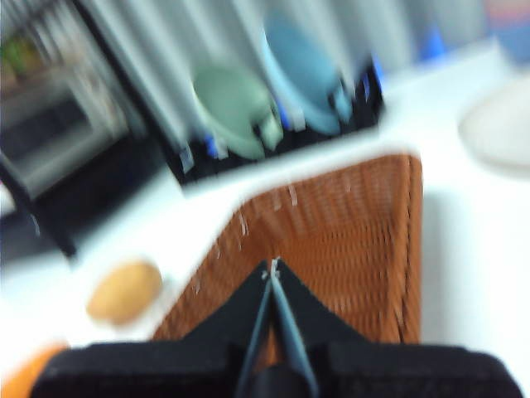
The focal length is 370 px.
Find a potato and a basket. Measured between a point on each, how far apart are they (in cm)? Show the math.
Potato: pixel (126, 292), depth ≈ 40.6 cm
Basket: pixel (344, 227), depth ≈ 38.8 cm
Offset across the image ≈ 24.4 cm
Depth offset = 40.6 - 38.8 = 1.8 cm
Total distance = √(offset across the image² + depth offset²) = √(24.4² + 1.8²) = 24.5 cm
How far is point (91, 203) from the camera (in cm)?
81.9
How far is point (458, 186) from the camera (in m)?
0.384
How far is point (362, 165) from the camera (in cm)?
36.4
